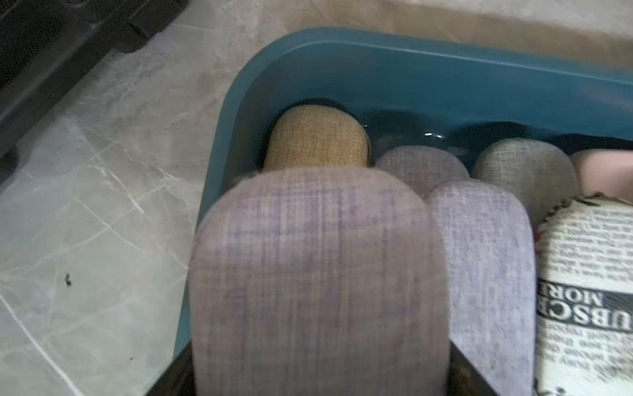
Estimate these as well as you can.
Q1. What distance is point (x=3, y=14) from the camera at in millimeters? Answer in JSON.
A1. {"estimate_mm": 170}

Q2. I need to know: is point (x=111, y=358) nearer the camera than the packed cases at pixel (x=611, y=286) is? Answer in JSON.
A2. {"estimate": false}

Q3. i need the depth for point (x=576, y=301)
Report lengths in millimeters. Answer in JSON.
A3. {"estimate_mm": 140}

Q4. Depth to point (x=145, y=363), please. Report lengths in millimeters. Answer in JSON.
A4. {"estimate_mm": 208}

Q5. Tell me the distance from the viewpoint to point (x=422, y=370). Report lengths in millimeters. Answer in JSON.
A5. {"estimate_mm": 75}

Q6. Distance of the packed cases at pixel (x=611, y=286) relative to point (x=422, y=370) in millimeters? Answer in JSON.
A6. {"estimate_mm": 118}

